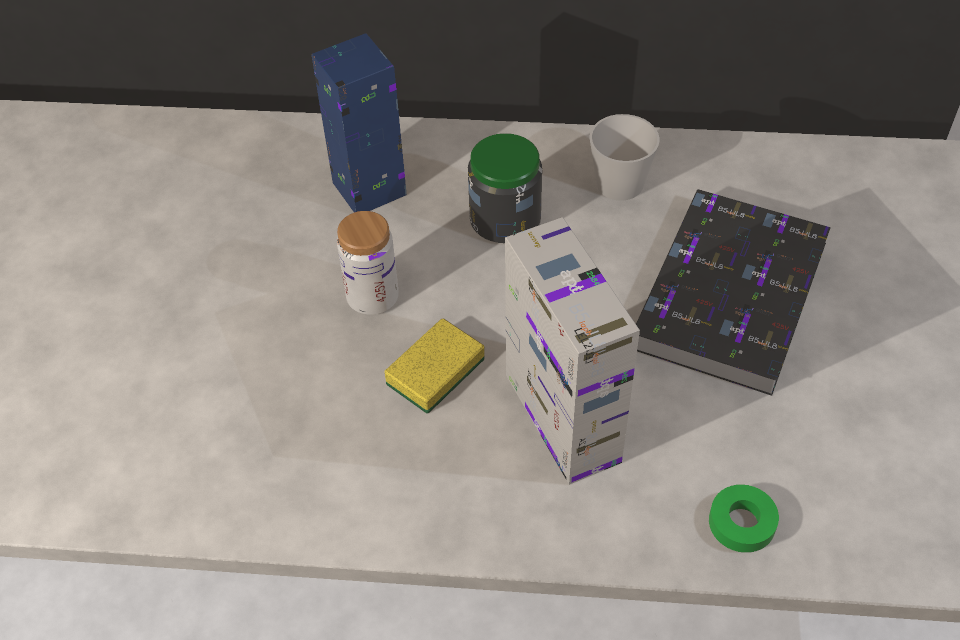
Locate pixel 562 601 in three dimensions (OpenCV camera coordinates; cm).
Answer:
(12.7, 43.5, 187.3)

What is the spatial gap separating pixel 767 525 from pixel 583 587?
19.8cm

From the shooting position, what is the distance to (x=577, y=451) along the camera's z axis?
1.24m

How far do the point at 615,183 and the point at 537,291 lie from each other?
403 millimetres

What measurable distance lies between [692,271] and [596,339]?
35.6 centimetres

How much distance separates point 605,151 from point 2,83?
1004 millimetres

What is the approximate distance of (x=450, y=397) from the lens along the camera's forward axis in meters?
1.36

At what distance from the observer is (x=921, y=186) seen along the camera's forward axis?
1550 mm

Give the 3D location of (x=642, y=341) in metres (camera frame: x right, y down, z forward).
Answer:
(0.186, 0.025, 1.384)

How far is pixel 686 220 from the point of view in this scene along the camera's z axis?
148.2 centimetres

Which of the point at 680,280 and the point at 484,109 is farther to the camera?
the point at 484,109

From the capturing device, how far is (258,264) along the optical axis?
1.49 metres

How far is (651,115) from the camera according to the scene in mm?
1863

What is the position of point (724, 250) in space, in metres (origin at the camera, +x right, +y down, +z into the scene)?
(0.293, -0.083, 1.451)

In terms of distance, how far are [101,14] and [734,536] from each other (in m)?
1.20

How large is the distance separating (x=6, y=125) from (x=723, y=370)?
1020mm

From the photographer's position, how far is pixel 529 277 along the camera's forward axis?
116.6cm

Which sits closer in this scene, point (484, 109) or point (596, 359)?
point (596, 359)

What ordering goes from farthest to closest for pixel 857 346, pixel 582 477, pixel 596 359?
1. pixel 857 346
2. pixel 582 477
3. pixel 596 359

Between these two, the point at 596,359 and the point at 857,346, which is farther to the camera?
the point at 857,346

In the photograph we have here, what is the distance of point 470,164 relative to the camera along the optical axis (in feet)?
4.79

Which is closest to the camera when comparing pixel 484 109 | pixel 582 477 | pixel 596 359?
pixel 596 359

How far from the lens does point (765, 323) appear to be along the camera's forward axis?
138.2cm
